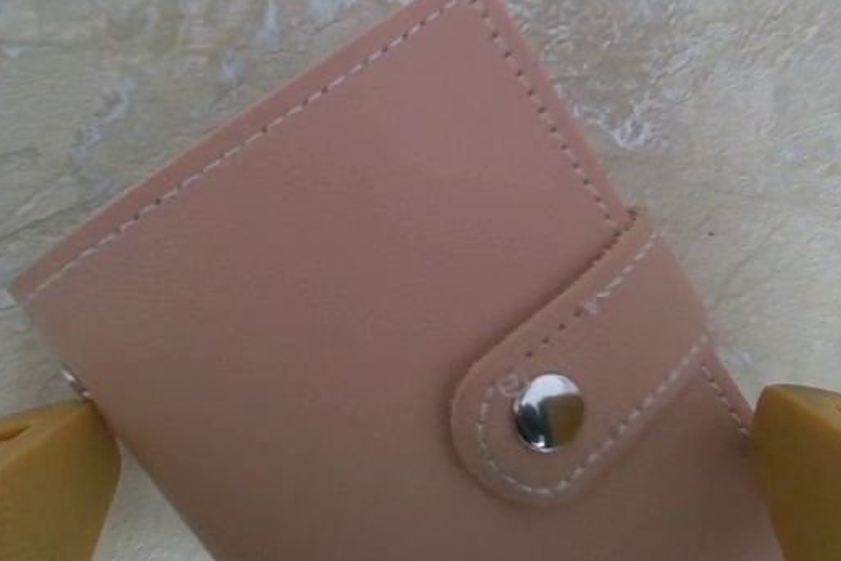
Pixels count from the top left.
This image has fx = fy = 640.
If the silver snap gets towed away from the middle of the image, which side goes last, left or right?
left
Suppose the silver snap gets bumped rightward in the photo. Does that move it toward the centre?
no
